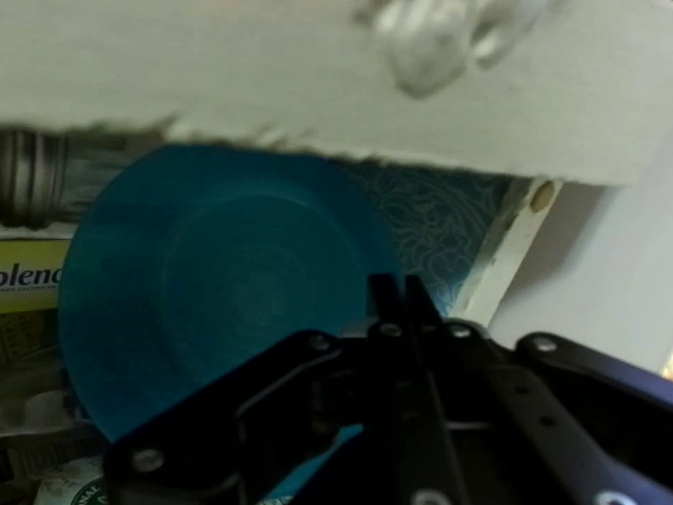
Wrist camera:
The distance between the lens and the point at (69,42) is 2 in.
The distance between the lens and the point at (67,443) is 11 in.
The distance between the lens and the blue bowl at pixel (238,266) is 8 in.
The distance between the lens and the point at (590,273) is 10 in.
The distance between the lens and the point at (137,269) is 7 in.
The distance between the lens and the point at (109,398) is 7 in.
